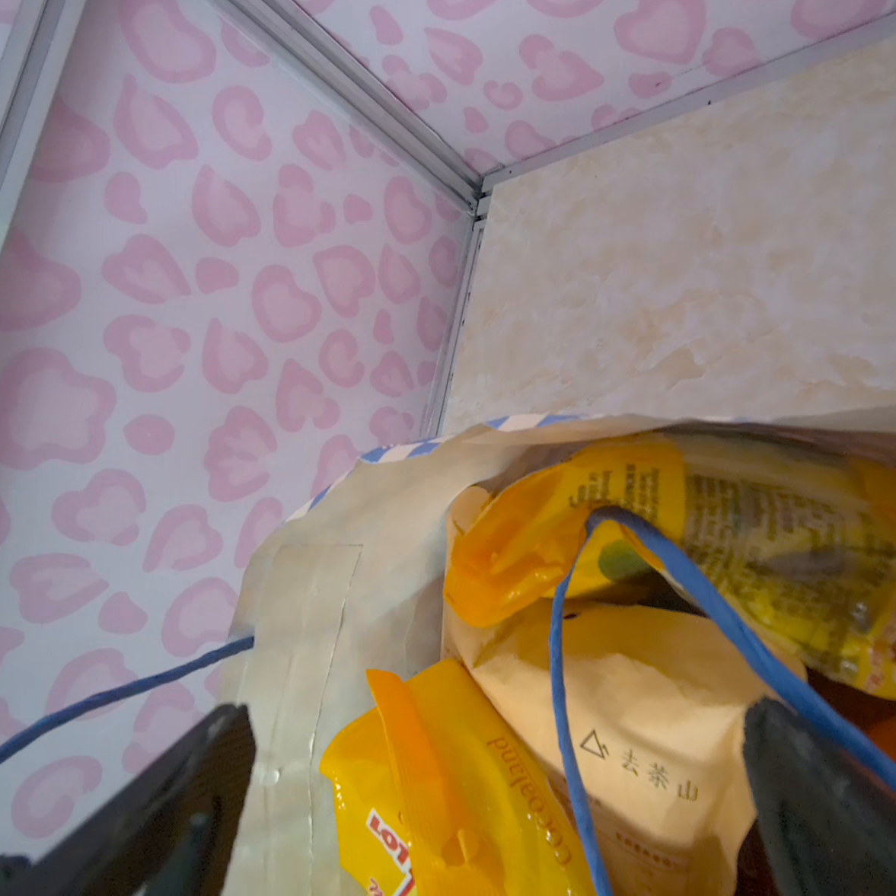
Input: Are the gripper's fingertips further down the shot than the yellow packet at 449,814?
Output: No.
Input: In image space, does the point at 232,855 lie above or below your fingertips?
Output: In the photo, the point at 232,855 is below the fingertips.
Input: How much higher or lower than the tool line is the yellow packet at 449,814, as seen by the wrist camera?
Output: Jog 85 mm down.
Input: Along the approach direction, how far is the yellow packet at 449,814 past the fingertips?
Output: That'd be 34 mm.
